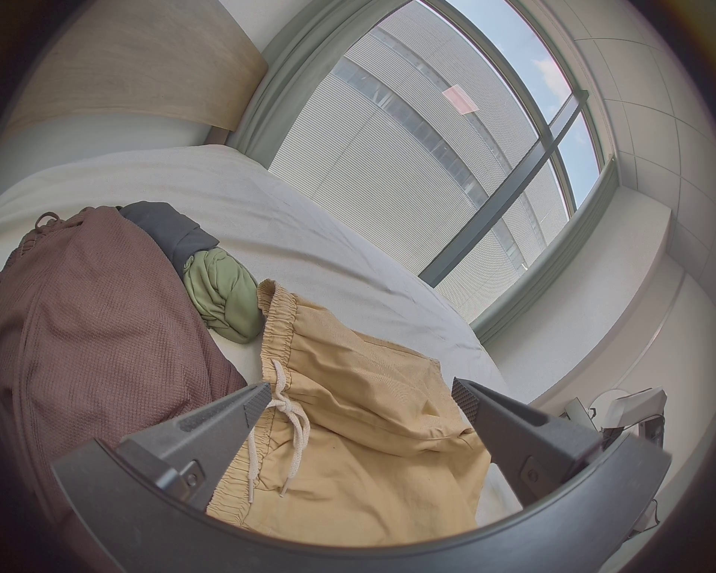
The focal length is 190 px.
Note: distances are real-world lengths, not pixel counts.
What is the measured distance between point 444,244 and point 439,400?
50.75 inches

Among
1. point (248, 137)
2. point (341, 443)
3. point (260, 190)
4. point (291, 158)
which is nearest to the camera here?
point (341, 443)

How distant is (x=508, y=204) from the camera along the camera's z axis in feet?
3.648

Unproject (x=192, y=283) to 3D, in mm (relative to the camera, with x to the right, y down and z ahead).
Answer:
(-184, -4, 176)

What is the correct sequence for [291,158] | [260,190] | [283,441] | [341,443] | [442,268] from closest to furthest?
[283,441] < [341,443] < [260,190] < [291,158] < [442,268]

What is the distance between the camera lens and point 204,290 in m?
0.184

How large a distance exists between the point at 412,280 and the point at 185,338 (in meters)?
1.091

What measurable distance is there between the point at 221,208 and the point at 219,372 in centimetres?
36.4

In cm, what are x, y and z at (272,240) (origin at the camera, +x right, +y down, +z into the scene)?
(-18.9, -10.3, 40.3)

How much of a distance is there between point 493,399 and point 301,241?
0.506m

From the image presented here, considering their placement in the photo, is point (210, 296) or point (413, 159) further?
point (413, 159)

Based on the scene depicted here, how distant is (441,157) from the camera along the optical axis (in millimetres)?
1044

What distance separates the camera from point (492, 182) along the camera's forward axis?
1162 millimetres

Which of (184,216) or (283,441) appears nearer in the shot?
(283,441)

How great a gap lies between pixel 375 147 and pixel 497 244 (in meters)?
1.171

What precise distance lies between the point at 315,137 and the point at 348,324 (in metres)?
1.072

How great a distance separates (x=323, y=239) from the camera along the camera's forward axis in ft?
2.008

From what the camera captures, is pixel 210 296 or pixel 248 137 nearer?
pixel 210 296

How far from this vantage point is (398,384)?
0.698ft

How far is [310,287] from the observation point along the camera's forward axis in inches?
14.97

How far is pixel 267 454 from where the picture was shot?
12.5 centimetres

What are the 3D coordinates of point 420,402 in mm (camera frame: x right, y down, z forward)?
(83, 152, 224)

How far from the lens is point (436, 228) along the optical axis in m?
1.325
